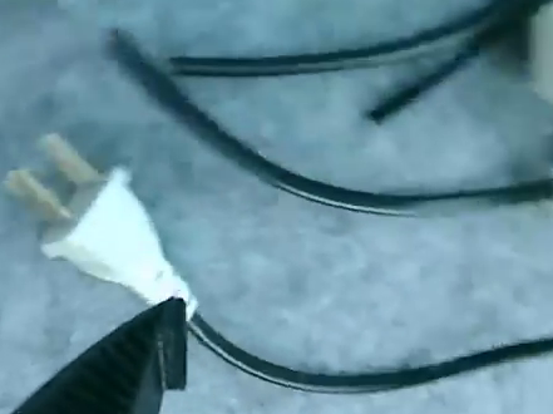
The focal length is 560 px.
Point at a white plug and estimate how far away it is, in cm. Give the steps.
Pixel: (105, 232)
Edge pixels: (62, 257), (145, 211)
Size in the image = sqrt((145 - 62)^2 + (257 - 211)^2) = 95 px
Physical size ≈ 2.2 cm
Depth = focal length * physical size / size in the image = 560 * 2.2 / 95 = 13.0 cm
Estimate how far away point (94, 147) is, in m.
0.132
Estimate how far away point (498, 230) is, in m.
0.159
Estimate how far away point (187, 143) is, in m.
0.135
